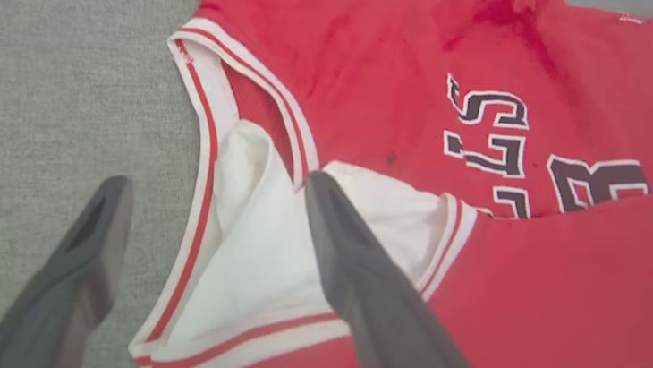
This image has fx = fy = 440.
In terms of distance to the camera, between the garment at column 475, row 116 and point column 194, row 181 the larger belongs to the garment at column 475, row 116.
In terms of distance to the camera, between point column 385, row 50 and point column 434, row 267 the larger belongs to point column 385, row 50.
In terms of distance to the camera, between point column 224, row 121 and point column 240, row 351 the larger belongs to point column 224, row 121.
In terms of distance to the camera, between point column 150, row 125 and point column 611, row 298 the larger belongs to point column 611, row 298.
